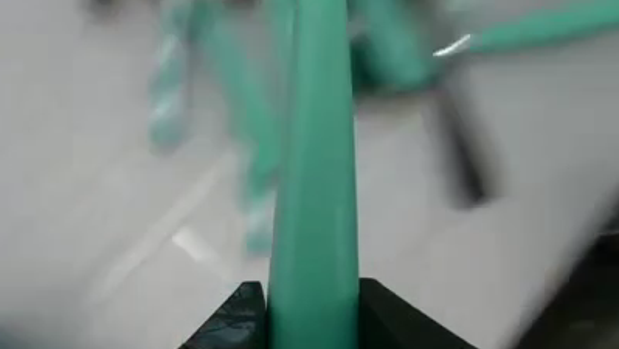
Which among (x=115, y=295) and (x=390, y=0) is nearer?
(x=115, y=295)

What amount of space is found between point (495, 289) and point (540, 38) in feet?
0.46

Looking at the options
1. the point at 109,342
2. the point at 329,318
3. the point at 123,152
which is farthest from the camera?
the point at 123,152

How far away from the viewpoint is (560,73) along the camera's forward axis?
296 mm

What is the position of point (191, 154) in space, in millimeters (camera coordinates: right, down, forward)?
(-65, -11, 273)

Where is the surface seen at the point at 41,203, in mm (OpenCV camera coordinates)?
(-147, 16, 260)

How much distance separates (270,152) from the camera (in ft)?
0.85

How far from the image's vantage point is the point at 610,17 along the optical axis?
0.30 metres

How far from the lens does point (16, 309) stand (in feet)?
0.80

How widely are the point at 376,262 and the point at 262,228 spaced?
61 millimetres

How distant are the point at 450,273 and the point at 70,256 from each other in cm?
19.9

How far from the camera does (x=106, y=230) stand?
0.848 ft

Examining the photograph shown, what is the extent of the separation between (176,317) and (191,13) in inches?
6.54

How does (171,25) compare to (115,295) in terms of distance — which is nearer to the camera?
(115,295)

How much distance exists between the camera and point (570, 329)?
0.851 feet

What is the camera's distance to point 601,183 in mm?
278

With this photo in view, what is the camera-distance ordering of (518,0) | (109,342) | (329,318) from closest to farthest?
(329,318), (109,342), (518,0)

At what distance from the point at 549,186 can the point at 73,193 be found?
0.25 meters

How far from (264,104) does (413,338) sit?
0.659ft

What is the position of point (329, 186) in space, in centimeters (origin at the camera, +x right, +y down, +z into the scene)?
(0.4, 0.3, 10.5)

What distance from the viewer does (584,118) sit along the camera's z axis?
289 millimetres

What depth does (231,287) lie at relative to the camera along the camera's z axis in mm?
254
